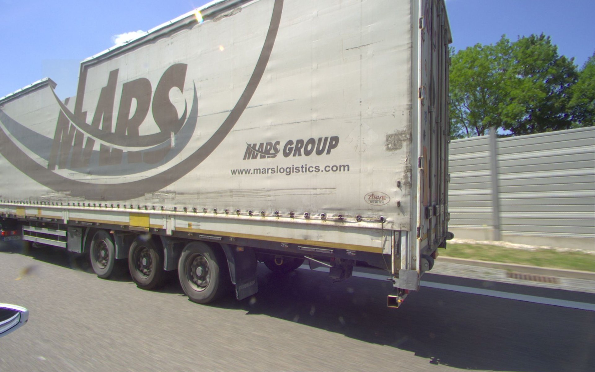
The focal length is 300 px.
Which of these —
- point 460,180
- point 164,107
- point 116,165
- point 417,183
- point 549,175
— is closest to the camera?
point 417,183

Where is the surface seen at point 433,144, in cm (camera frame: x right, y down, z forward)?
(118, -39, 265)

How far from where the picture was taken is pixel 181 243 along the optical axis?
4.41m

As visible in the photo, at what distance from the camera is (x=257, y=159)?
12.0 feet

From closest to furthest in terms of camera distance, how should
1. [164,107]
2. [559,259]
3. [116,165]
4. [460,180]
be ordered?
[460,180] → [164,107] → [116,165] → [559,259]

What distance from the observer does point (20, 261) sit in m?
7.21

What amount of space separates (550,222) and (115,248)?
988cm

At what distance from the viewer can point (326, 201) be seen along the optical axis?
3.16 metres

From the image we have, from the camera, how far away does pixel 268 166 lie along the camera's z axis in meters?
3.56

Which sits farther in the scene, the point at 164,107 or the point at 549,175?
the point at 549,175

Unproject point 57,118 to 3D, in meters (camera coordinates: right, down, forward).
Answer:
(-5.16, -1.51, 6.54)

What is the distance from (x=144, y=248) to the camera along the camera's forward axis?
5.28 metres

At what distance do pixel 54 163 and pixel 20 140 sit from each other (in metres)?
2.08

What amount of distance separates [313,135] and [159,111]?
2.76 metres

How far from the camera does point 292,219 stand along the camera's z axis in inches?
133

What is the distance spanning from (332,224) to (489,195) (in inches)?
287

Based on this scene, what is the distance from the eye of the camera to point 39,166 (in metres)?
6.98

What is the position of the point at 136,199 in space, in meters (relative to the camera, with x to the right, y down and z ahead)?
(-2.60, 0.12, 4.92)

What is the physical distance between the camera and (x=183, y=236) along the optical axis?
14.3ft

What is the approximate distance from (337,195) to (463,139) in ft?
5.02

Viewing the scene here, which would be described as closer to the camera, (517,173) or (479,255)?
(479,255)

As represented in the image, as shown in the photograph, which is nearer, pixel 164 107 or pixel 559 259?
pixel 164 107

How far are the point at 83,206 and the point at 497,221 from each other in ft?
32.6
